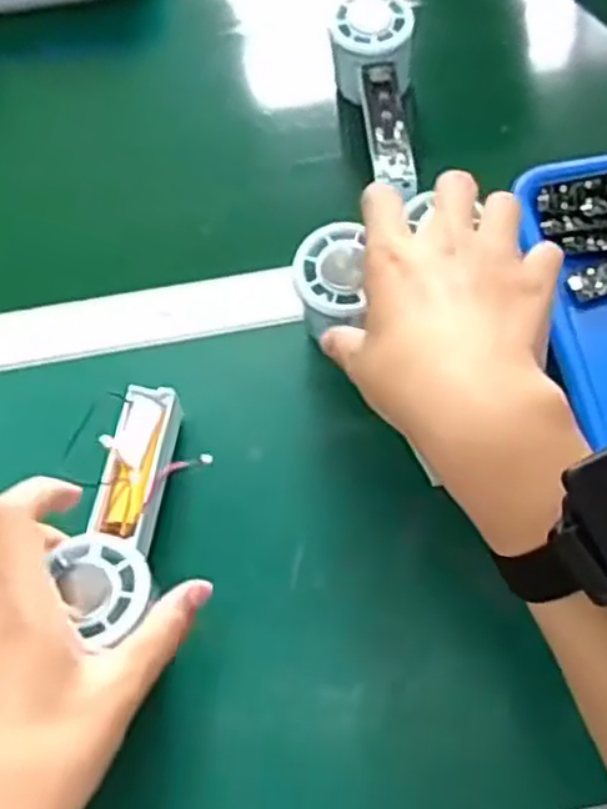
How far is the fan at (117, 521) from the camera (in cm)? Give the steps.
Edges: (130, 385), (89, 648)
Physical span ≈ 13.4 cm
Apparent span = sqrt((130 - 89)^2 + (648 - 385)^2) = 266 px
Focal length ≈ 860 px
Distance from the camera = focal length * physical span / apparent span = 860 * 13.4 / 266 = 43.3 cm
